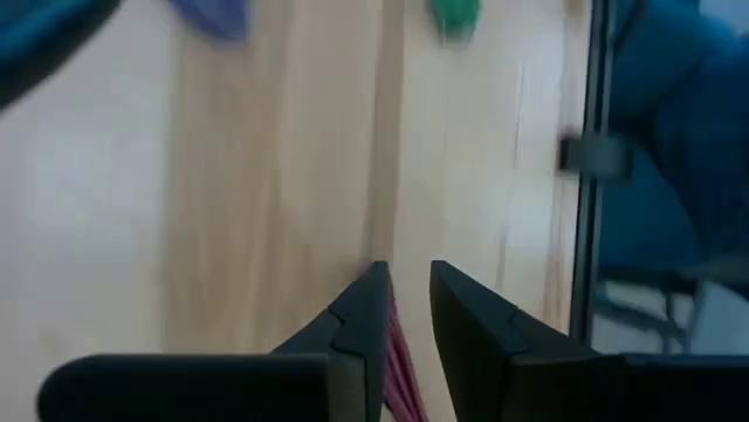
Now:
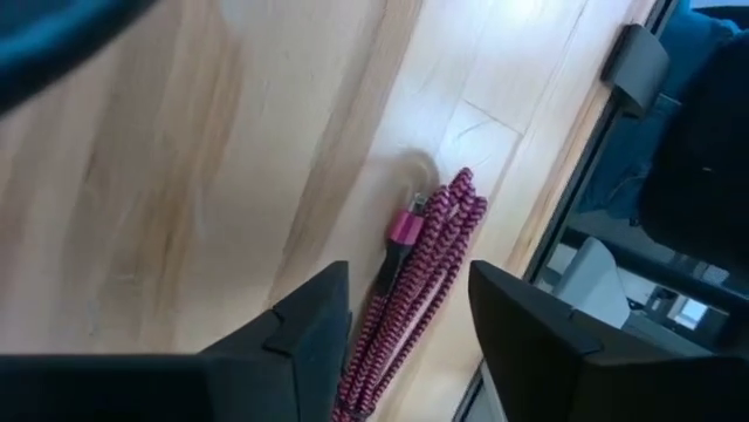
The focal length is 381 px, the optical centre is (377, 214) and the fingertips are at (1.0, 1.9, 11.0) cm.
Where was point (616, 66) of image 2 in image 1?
[570, 158]
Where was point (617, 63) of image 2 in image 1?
[570, 156]
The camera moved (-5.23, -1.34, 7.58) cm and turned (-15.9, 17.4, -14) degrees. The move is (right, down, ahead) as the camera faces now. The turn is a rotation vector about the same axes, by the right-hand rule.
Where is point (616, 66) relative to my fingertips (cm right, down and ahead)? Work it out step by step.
In image 1: (570, 158)
Lens distortion: small
Without the rotation = (570, 158) rotated by (15.9, -17.4, 14) degrees = (468, 90)
Shift in x = 468 - 616 = -148 px
Pixels from centre = 468 - 377 = 91 px
Depth = (focal length × move right - pixels from centre × move ahead) / shift = (381 × (-5.23) - 91 × 7.58) / (-148) = (-1992.63 - 689.78) / (-148) = -2682.41 / (-148) = 18.1 cm
Right of the camera ≈ 11.5 cm
Down from the camera ≈ -7.2 cm
Offset = (right, down, depth) - fingertips = (11.5, -7.2, 18.1) - (1.0, 1.9, 11.0) = (10.5, -9.1, 7.1) cm
Is that point where the fingertips would close? no
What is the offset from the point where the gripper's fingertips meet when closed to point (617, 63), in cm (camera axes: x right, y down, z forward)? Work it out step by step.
In image 1: (570, 156)
Lens distortion: small
Without the rotation = (570, 156) rotated by (15.9, -17.4, 14) degrees = (469, 88)
Shift in x = 469 - 617 = -148 px
Pixels from centre = 469 - 377 = 92 px
Depth = (focal length × move right - pixels from centre × move ahead) / shift = (381 × (-5.23) - 92 × 7.58) / (-148) = (-1992.63 - 697.36) / (-148) = -2689.99 / (-148) = 18.2 cm
Right of the camera ≈ 11.7 cm
Down from the camera ≈ -7.3 cm
Offset = (right, down, depth) - fingertips = (11.7, -7.3, 18.2) - (1.0, 1.9, 11.0) = (10.7, -9.2, 7.2) cm
Is that point where the fingertips would close? no
